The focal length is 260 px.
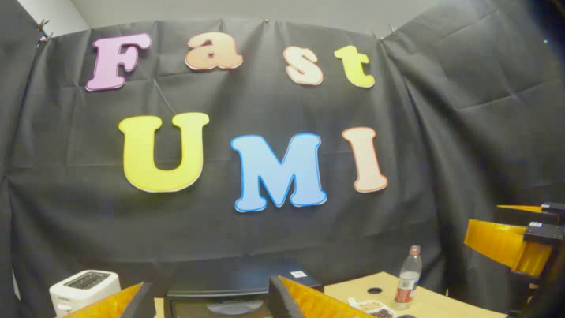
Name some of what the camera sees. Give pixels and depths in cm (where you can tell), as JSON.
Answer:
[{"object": "white toaster", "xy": [83, 289], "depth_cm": 41.4}, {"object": "clear bottle", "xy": [409, 277]}, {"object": "black electric oven", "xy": [222, 316], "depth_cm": 46.2}]

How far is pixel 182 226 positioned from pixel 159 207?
0.114 m

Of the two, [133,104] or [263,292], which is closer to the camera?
[263,292]

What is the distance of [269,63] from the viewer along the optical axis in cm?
114.2

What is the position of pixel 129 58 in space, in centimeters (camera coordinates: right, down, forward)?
(-67.7, -56.1, 94.5)

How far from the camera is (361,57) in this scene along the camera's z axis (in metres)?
1.339

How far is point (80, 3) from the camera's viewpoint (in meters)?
1.591

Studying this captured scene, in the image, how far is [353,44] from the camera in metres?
1.384

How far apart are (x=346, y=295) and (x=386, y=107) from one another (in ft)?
3.365

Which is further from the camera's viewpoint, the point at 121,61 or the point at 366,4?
the point at 366,4

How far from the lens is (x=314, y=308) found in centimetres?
10.4

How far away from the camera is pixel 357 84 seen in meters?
1.261

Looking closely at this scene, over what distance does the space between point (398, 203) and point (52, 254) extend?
5.012 ft

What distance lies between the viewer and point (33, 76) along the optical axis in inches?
27.45

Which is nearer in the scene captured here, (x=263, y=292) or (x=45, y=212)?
(x=263, y=292)

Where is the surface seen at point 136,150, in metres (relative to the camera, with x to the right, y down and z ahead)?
(-0.544, -0.042, 0.836)

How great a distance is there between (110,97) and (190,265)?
2.768ft

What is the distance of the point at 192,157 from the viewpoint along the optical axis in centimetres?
89.7
